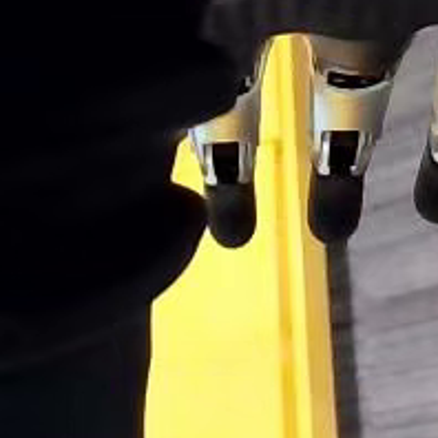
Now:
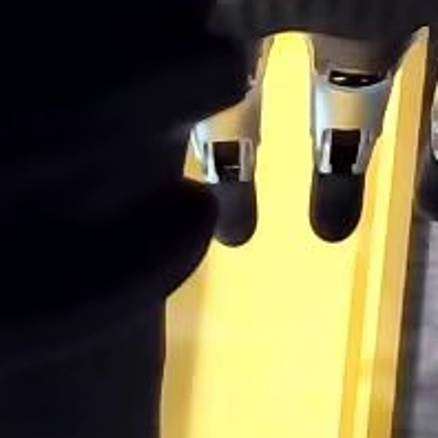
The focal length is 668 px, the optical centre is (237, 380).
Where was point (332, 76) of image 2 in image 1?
on the gripper
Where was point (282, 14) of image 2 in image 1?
on the gripper
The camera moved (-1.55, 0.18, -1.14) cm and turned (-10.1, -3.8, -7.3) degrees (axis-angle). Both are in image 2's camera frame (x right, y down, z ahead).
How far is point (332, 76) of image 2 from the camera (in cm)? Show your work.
In image 1: it moves with the camera, so can't triangulate
Depth by eye: about 13.5 cm
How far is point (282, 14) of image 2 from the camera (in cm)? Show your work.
In image 1: it moves with the camera, so can't triangulate
Depth by eye: about 6.4 cm
